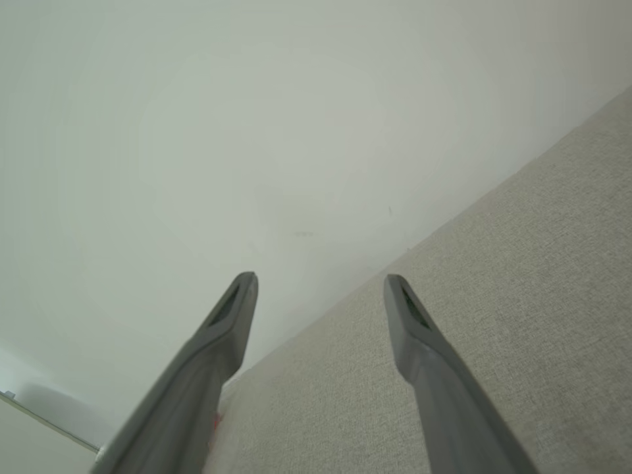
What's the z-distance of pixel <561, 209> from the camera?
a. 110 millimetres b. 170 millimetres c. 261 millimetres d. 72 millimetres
c
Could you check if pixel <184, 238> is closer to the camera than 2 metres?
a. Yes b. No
a
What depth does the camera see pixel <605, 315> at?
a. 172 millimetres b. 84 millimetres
a
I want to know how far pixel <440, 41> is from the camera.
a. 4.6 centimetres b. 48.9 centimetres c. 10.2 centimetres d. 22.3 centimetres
b
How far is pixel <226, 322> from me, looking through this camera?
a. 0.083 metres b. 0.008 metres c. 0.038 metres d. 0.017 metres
a
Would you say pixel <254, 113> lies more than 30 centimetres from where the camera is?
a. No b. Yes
b
